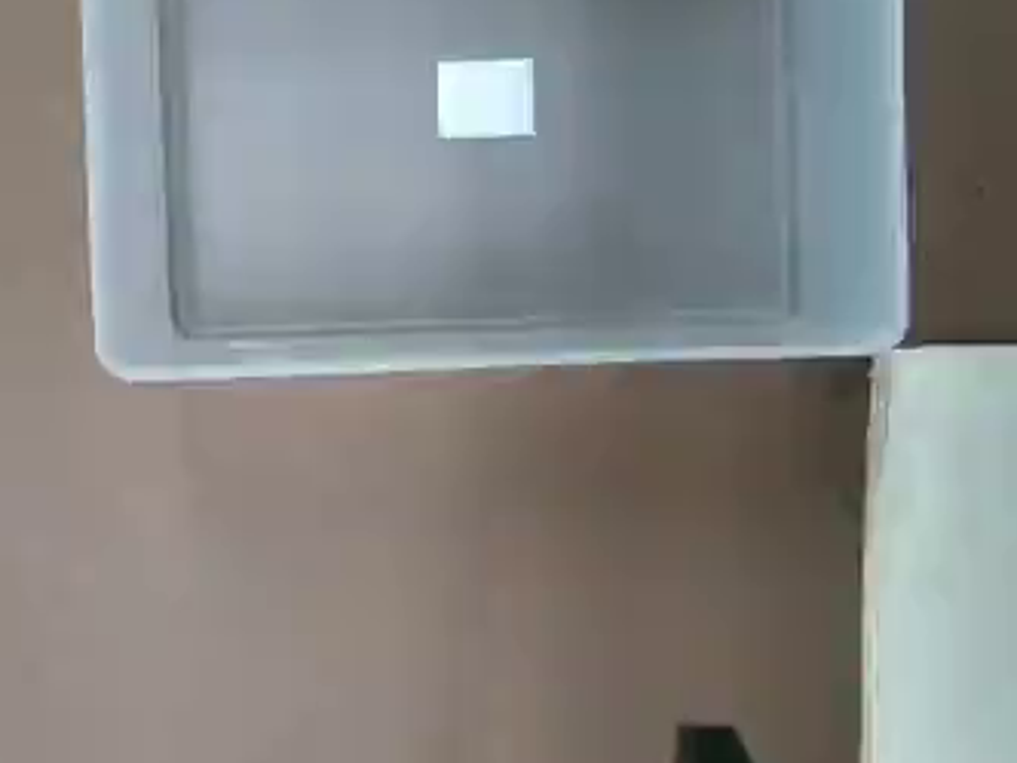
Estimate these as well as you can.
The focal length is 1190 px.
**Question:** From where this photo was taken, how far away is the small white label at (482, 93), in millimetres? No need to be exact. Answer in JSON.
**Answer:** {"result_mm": 568}

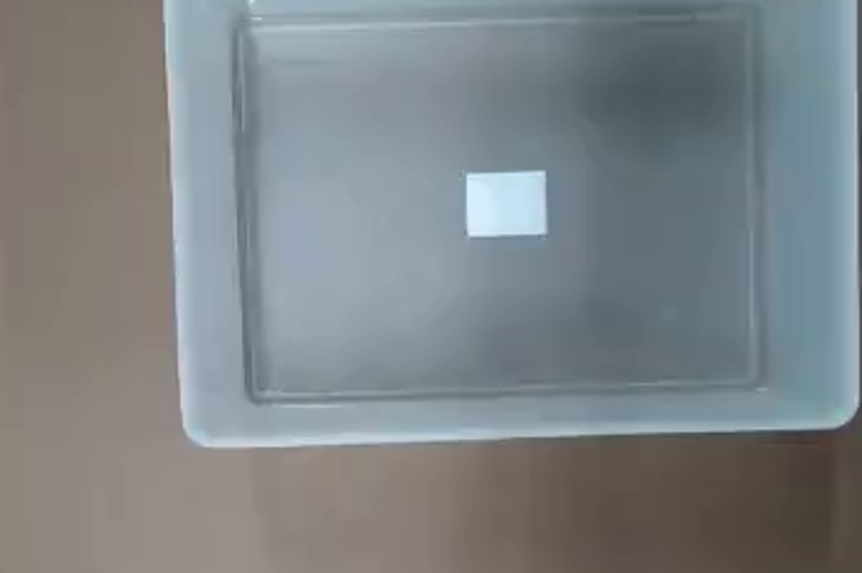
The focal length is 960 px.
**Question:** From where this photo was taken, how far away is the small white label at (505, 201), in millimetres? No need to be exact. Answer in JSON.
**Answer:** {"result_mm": 551}

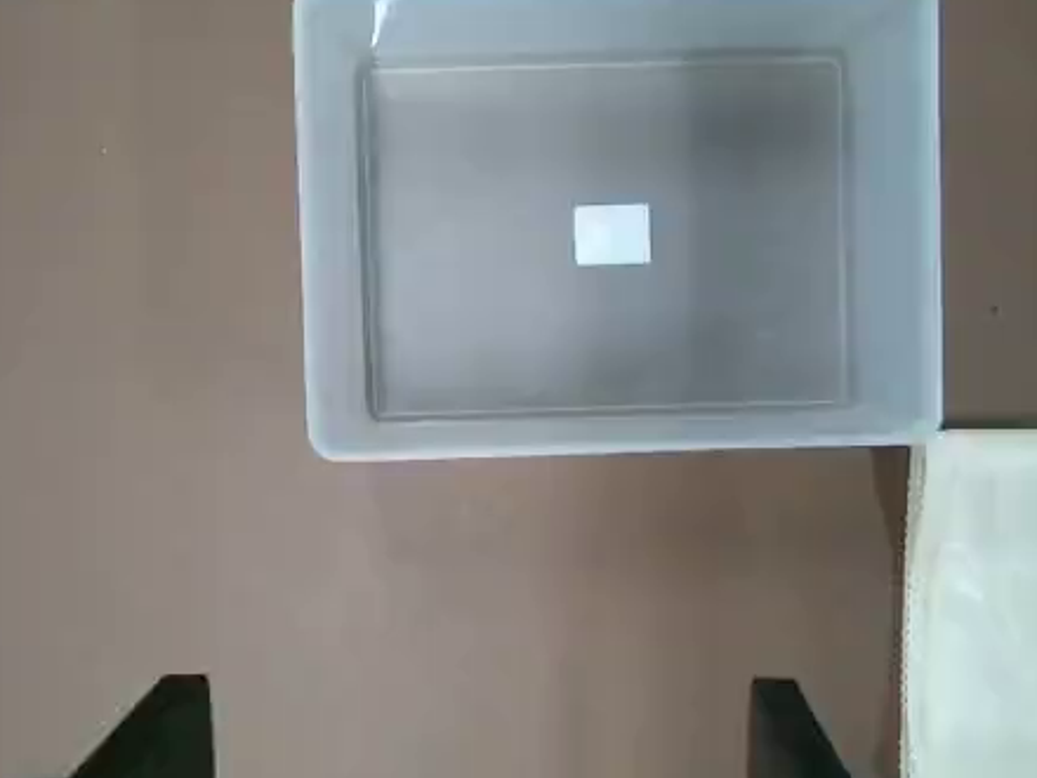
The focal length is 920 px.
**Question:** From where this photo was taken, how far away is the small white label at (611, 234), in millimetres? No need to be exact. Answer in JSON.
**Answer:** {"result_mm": 562}

